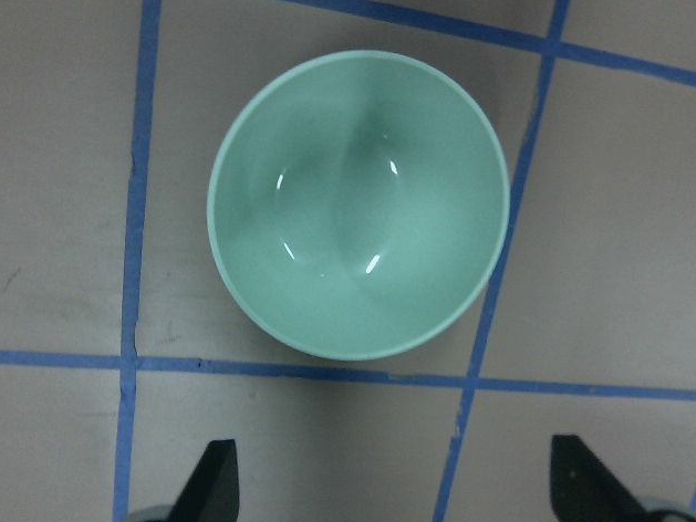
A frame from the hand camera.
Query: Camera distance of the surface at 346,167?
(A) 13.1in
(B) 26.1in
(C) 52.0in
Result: A
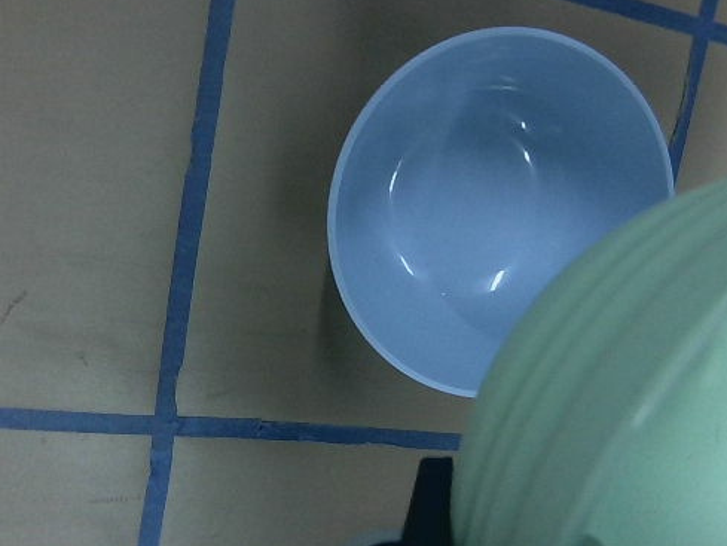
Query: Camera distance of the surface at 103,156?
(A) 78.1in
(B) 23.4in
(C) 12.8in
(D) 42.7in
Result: C
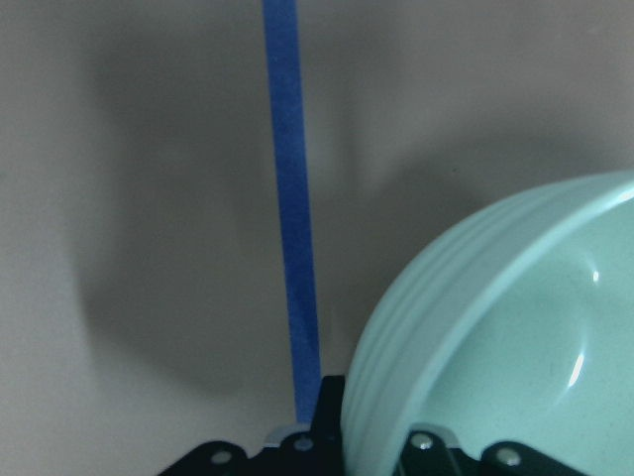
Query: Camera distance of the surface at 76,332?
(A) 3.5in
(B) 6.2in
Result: B
